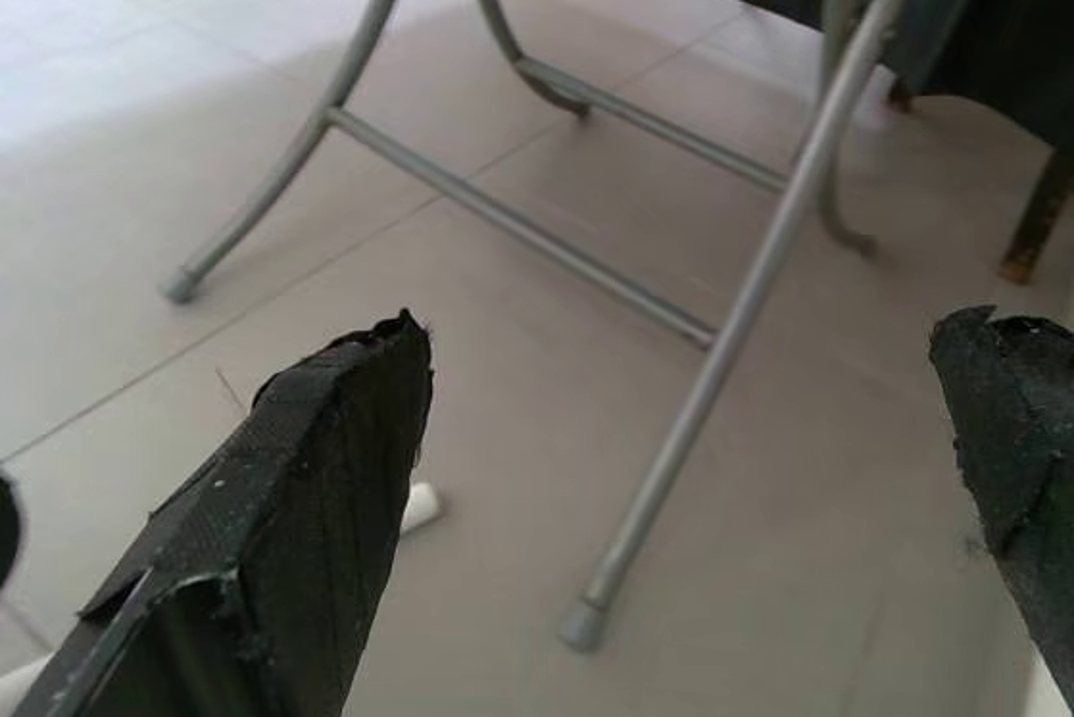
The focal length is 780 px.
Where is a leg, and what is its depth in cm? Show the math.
Position in the image: (1065, 170)
Opposite edges: (1011, 280), (1073, 156)
Size in pixels = √((1073 - 1011)² + (280 - 156)²) = 139 px
Real size ≈ 16.0 cm
Distance = focal length × real size / size in pixels = 780 × 16.0 / 139 = 89.8 cm
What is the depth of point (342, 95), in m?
0.732
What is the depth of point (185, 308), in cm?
71.3
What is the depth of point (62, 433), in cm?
59.9
